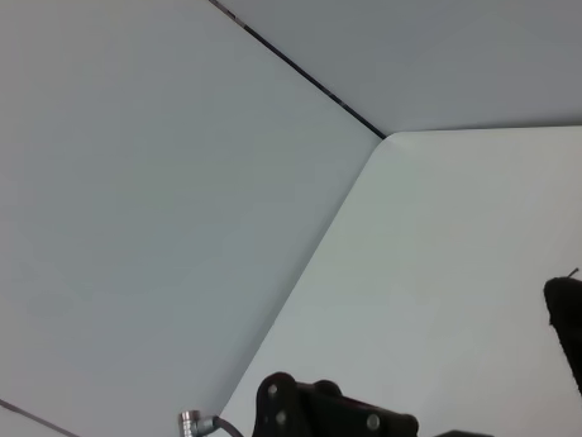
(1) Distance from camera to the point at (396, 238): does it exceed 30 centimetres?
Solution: yep
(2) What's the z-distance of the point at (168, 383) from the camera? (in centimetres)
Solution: 72.2 centimetres
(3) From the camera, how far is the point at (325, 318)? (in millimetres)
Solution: 676 millimetres
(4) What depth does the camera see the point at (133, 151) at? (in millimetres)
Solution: 682 millimetres
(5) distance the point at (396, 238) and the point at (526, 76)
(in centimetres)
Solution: 17.8 centimetres
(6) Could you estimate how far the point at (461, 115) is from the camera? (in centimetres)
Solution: 65.4 centimetres
